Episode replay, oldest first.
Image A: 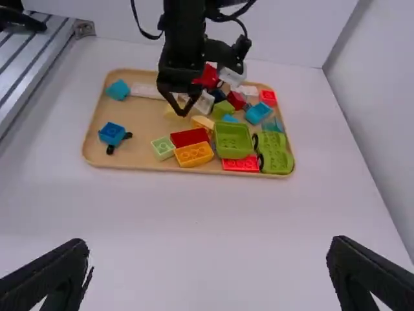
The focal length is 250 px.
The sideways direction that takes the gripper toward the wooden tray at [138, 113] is left.
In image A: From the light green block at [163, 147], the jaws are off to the right as seen in the photo.
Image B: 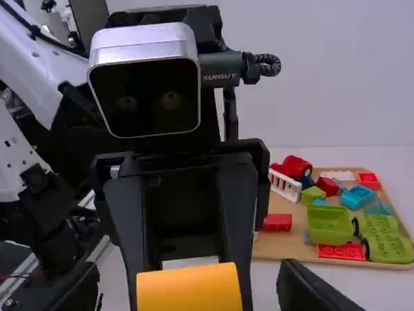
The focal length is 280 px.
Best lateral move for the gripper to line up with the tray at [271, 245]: right.
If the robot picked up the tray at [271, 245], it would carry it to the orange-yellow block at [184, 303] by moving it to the left in the frame.
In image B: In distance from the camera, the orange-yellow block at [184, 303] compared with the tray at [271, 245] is closer.
